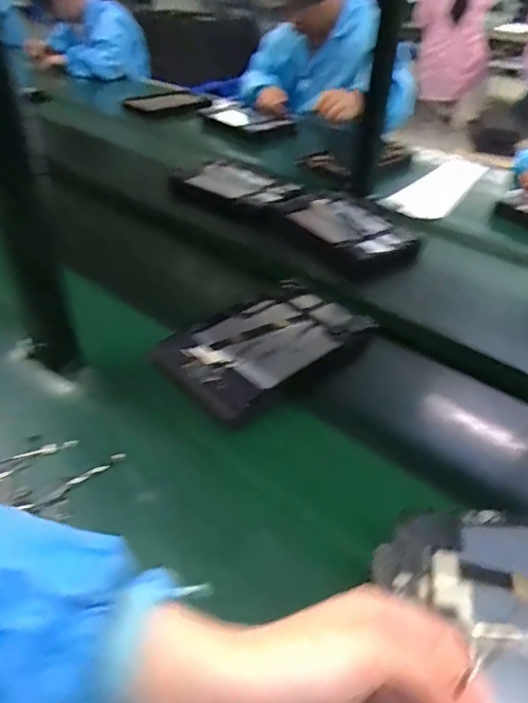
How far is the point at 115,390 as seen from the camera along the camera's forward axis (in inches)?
21.92

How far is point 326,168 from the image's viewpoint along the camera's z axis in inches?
44.95

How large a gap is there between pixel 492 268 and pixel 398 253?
0.978 feet

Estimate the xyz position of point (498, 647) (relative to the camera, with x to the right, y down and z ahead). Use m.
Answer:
(0.139, 0.175, 0.292)

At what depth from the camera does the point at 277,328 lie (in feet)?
2.112

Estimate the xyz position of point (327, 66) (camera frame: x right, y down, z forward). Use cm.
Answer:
(19.2, -86.4, 149.9)

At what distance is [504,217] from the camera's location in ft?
3.284

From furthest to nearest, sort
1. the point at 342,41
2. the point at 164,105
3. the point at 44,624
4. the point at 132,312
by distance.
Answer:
the point at 164,105, the point at 342,41, the point at 132,312, the point at 44,624

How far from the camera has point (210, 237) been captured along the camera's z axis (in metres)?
1.079

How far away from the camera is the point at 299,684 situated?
0.205 meters

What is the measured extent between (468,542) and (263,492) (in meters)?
0.214

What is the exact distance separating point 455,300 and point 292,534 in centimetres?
64.4

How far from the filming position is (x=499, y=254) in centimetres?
101.3

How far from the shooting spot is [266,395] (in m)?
0.548

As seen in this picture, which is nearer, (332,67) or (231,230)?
(231,230)

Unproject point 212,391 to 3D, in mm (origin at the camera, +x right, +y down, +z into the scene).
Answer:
(-56, 44, 545)

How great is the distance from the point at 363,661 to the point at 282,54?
5.699 ft

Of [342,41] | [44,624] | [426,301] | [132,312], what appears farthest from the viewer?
[342,41]

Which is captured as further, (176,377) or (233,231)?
(233,231)

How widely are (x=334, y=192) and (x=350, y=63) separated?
66.7cm

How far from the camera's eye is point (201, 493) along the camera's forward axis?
19.03 inches

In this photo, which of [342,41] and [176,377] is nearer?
[176,377]

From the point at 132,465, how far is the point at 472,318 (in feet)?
2.415
